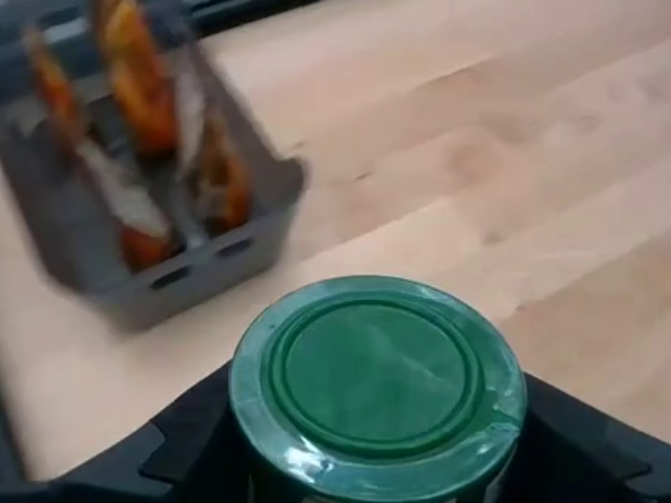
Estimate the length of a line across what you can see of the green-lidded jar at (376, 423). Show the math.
Actual size ~ 4.1 cm
Edges: (238, 423), (522, 423)
Size in the image = 522 - 238 = 284 px
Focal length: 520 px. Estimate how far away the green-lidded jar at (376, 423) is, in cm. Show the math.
Distance from the camera = focal length * actual size / size in the image = 520 * 4.1 / 284 = 7.5 cm
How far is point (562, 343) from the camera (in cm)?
32.7
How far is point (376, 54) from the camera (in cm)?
40.8
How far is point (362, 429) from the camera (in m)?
0.073
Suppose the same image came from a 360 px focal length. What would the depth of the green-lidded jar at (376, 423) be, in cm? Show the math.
Distance from the camera = focal length * actual size / size in the image = 360 * 4.1 / 284 = 5.2 cm
